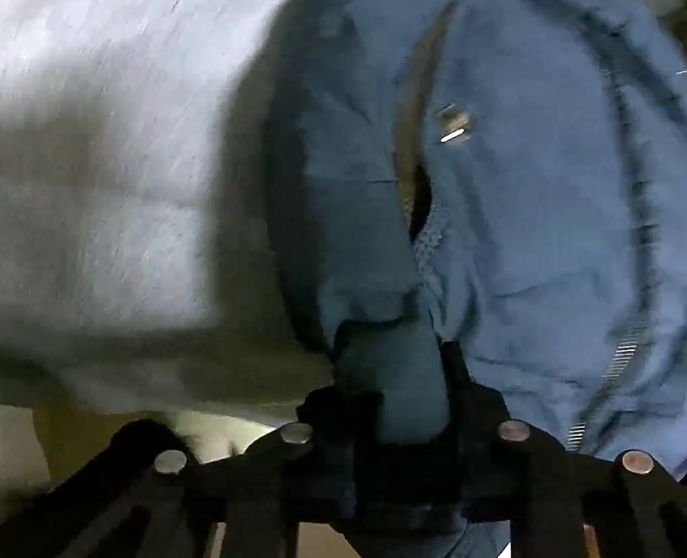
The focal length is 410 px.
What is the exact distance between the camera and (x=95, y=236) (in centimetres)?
11.3

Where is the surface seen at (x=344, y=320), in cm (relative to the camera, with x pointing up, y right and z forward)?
(-1.1, 0.0, 10.7)

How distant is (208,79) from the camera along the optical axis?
12.7 cm

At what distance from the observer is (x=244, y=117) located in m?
0.13

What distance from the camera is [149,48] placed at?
4.76 inches

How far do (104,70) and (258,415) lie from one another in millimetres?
133

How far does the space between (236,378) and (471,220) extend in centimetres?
11.1

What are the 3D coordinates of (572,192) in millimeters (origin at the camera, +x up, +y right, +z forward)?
(45, 119, 187)

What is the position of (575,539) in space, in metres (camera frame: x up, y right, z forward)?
(-0.040, 0.032, 0.045)

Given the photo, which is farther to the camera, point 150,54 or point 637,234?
point 637,234

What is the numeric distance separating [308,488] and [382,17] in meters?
0.17

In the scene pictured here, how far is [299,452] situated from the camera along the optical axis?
0.246 feet

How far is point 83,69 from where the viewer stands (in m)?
0.11

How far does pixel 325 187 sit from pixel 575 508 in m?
0.10

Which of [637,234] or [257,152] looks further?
[637,234]

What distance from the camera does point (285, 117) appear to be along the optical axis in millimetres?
123

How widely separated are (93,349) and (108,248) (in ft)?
0.11

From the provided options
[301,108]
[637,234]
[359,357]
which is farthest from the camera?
[637,234]

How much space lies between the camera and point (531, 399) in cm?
17.7

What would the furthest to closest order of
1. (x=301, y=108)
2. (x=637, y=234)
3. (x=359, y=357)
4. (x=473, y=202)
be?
(x=637, y=234) > (x=473, y=202) > (x=301, y=108) > (x=359, y=357)

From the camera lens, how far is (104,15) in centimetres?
11.5

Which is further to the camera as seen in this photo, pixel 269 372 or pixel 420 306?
pixel 269 372

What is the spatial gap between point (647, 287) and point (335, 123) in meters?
0.22
